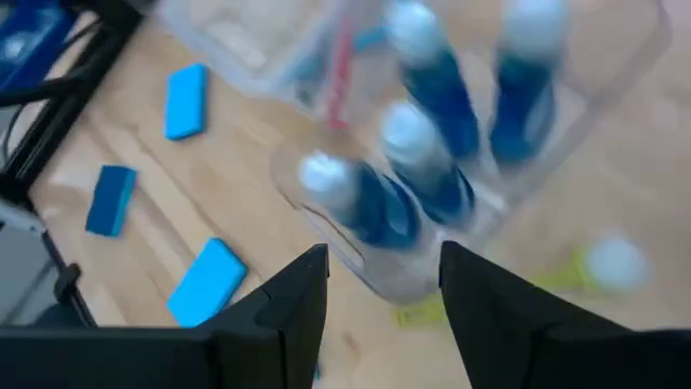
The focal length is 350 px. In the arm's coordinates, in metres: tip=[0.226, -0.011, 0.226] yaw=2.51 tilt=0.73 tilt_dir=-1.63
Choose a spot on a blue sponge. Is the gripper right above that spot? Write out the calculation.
Blue sponge: at (200, 297)
Where the gripper would land: (472, 273)
Error right in the picture ≈ -0.301 m
Error up in the picture ≈ -0.028 m
Picture right, in the arm's axes = (cos(yaw), sin(yaw)) = (cos(2.51), sin(2.51)) = (-0.807, 0.590)
Picture up, in the arm's axes = (-sin(yaw), cos(yaw)) = (-0.590, -0.807)
Move = error right × picture right + error up × picture up = -0.301 × (-0.807, 0.590) + (-0.028) × (-0.590, -0.807) = (0.259, -0.155) m
Goal = tip + move = (0.226, -0.011) + (0.259, -0.155) = (0.485, -0.166) m
Length of the move = √(0.259² + (-0.155)²) = 0.302 m
Lined up (within 0.02 m)? 0.302 ≥ 0.02, so no
